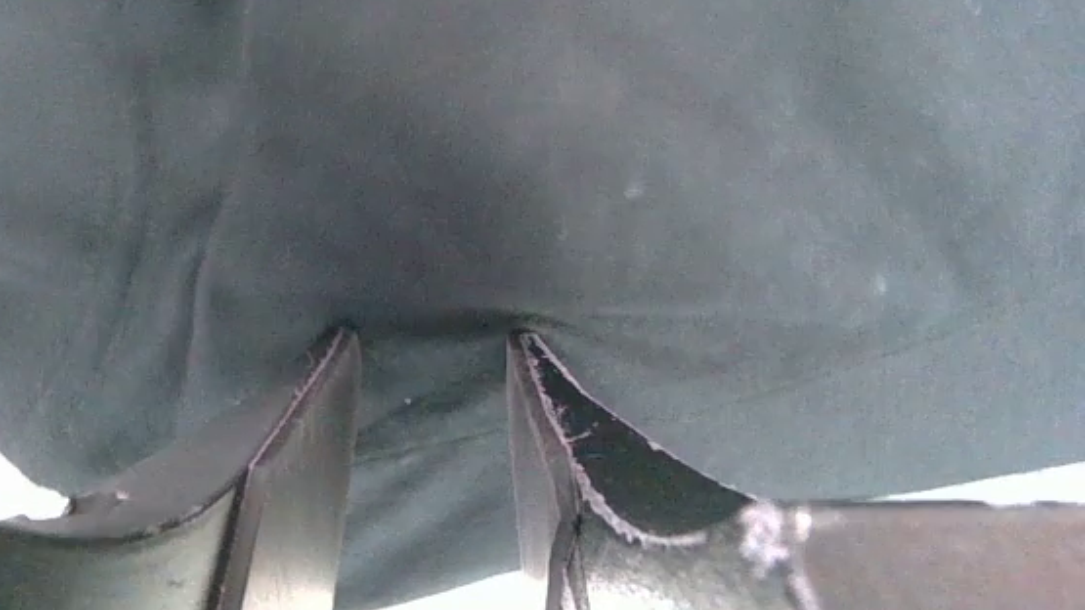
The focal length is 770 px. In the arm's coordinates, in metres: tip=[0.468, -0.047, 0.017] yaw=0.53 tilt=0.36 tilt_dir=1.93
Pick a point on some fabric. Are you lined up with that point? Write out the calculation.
Fabric: at (657, 53)
Going straight down, the gripper lands at: (430, 341)
Gap right in the image ~ 0.038 m
Gap up in the image ~ 0.057 m
Image right, in the arm's axes = (cos(yaw), sin(yaw)) = (cos(0.53), sin(0.53)) = (0.863, 0.506)
Image up, in the arm's axes = (-sin(yaw), cos(yaw)) = (-0.506, 0.863)
Move = gap right * image right + gap up * image up = 0.038 * (0.863, 0.506) + 0.057 * (-0.506, 0.863) = (0.004, 0.068) m
Goal = tip + move = (0.468, -0.047) + (0.004, 0.068) = (0.472, 0.021) m
Distance to move = sqrt(0.004**2 + 0.068**2) = 0.068 m
Lined up (within 0.02 m)? 0.068 >= 0.02, so no
